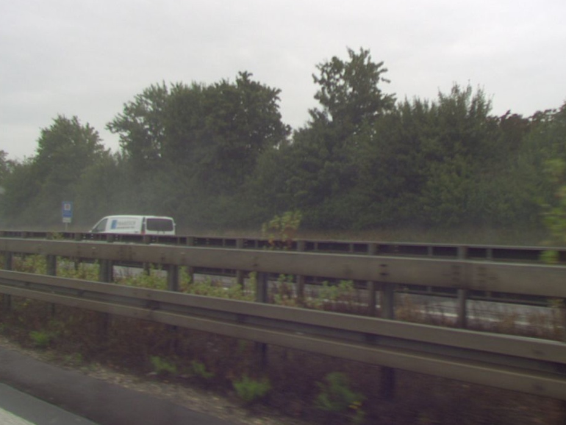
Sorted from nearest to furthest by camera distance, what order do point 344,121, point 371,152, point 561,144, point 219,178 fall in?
point 561,144 → point 371,152 → point 344,121 → point 219,178

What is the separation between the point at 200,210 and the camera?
142 feet

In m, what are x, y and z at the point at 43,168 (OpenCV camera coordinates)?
(-23.16, -4.12, 59.35)

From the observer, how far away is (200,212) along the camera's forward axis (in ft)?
142

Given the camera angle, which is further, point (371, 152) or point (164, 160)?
point (164, 160)

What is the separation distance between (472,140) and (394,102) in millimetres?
9994

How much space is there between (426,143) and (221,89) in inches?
811

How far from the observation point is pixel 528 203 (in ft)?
90.0

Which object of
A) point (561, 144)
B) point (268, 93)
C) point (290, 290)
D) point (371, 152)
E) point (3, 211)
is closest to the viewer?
point (290, 290)

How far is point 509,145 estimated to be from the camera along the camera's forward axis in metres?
32.6

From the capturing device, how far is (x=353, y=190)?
3653 cm

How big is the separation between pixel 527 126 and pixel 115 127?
103 ft

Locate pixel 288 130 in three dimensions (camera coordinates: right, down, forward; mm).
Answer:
(392, -5854, 44964)

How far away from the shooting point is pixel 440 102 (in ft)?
110

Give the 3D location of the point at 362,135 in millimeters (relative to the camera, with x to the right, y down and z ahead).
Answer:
(4998, -4715, 37949)

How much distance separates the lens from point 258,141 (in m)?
44.4

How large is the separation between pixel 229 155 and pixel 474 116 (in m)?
17.5

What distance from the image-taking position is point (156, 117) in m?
49.0

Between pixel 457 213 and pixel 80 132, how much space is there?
44.2 m

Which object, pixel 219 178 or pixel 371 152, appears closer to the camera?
pixel 371 152

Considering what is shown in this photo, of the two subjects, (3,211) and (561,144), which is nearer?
(561,144)

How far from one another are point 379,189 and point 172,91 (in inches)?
962

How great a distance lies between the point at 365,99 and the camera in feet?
124
